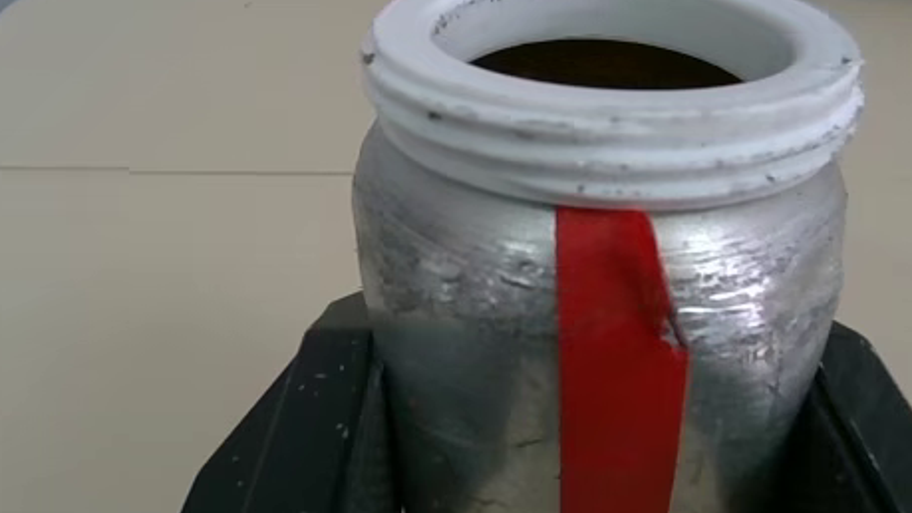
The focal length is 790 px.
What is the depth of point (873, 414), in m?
0.066
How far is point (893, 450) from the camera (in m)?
0.063
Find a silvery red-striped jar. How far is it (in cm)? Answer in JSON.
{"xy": [607, 354], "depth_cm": 5.8}
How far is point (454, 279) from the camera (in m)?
0.060
